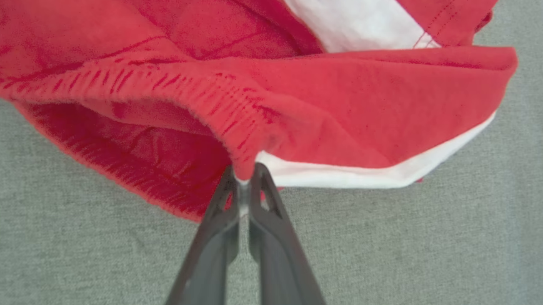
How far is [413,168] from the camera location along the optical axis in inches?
5.74

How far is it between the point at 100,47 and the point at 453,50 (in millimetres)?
155

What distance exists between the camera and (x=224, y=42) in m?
0.153

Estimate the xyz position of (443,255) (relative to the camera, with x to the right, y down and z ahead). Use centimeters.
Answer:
(10.3, 6.2, 19.7)

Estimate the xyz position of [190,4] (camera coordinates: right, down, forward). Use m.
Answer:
(-0.040, -0.074, 0.147)

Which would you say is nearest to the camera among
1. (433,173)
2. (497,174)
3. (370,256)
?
(370,256)

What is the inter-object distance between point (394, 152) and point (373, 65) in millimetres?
40

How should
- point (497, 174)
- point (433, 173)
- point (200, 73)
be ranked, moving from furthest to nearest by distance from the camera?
point (497, 174) > point (433, 173) > point (200, 73)

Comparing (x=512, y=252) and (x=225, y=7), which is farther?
(x=512, y=252)

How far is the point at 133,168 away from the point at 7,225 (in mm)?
53

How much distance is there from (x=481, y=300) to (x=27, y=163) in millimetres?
271

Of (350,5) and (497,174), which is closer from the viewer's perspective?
(350,5)

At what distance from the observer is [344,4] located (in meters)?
0.141

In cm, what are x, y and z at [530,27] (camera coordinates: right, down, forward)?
(21.7, -10.5, 26.6)

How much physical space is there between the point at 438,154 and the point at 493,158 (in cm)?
10.3

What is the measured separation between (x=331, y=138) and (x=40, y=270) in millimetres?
130

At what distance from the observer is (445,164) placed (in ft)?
0.659

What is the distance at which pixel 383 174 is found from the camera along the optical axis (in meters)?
0.142

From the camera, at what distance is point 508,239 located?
0.727 feet

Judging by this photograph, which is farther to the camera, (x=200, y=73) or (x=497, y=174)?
(x=497, y=174)

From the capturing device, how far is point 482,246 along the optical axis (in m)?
0.211

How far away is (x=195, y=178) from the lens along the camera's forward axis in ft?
0.442

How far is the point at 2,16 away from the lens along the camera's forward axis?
94 mm
